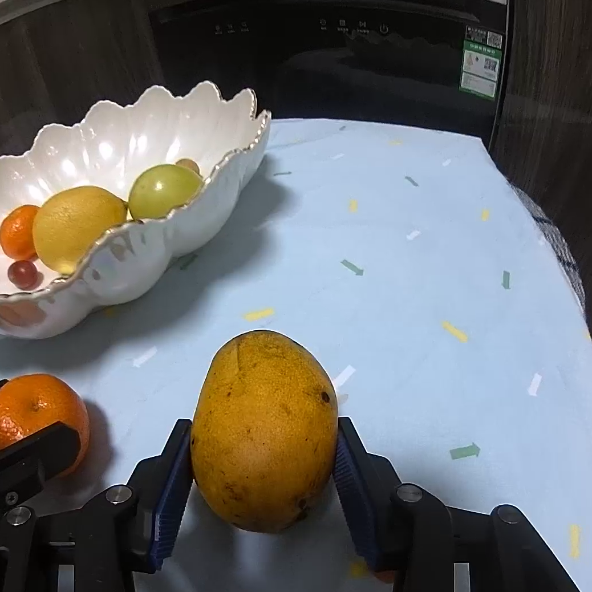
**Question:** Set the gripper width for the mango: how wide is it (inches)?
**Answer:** 1.8

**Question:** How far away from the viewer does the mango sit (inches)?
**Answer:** 3.8

